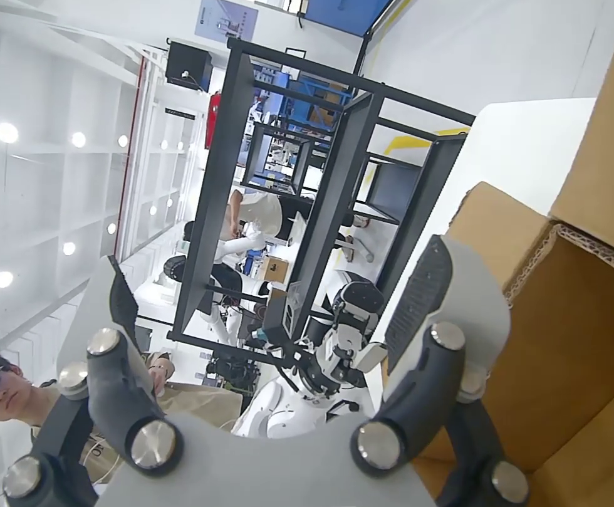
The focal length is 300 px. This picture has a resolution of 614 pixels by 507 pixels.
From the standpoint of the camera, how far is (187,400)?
947mm

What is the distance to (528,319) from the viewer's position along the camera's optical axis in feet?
0.65

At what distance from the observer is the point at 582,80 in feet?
3.22

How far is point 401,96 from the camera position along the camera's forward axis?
0.67m

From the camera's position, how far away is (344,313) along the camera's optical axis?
44.0cm

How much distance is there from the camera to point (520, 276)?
0.18m

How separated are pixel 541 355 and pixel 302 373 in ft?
0.98

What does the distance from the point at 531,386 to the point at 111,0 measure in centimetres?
418.5

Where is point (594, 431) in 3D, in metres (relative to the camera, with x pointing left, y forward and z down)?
(-0.234, 0.256, 0.145)

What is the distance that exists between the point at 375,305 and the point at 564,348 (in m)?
0.24

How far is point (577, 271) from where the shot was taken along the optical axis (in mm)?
180

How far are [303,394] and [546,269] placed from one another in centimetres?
35.4

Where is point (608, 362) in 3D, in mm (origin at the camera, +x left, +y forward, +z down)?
(-209, 218, 76)

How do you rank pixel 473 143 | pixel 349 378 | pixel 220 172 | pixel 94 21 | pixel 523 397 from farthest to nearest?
pixel 94 21 → pixel 220 172 → pixel 473 143 → pixel 349 378 → pixel 523 397

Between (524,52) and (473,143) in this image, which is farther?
(524,52)

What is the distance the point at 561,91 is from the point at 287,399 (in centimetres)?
138.3

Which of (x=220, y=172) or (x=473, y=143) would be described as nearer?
(x=473, y=143)

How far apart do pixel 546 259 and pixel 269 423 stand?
0.43 m

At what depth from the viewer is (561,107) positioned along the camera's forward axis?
1.157ft

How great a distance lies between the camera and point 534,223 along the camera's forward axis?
0.18 meters

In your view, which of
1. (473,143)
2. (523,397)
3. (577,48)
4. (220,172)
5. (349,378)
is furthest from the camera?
(577,48)

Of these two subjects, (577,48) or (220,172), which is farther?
(577,48)

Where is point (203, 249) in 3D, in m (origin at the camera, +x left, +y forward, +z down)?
(0.276, 0.787, 0.002)
